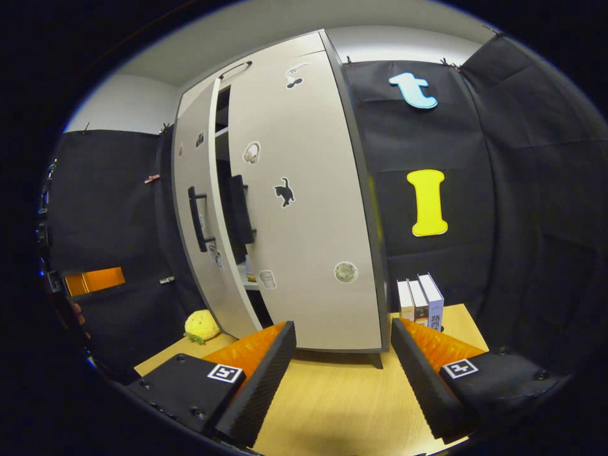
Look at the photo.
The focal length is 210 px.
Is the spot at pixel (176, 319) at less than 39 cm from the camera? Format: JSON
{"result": false}
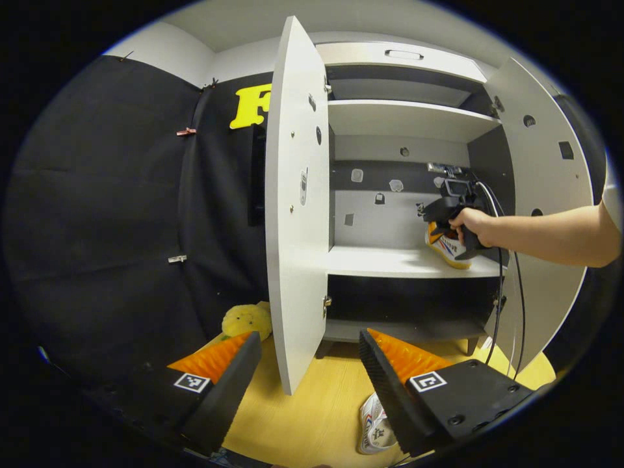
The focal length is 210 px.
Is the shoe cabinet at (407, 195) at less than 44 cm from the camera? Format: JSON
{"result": false}
